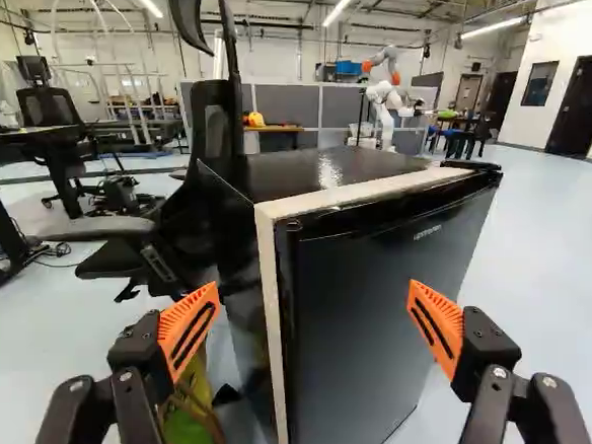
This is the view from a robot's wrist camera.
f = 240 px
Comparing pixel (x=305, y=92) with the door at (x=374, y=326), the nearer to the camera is the door at (x=374, y=326).
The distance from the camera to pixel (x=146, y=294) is 4.3 ft.
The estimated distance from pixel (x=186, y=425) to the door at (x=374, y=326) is 1.9 ft.
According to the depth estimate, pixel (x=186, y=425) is 1.9 ft from the camera.
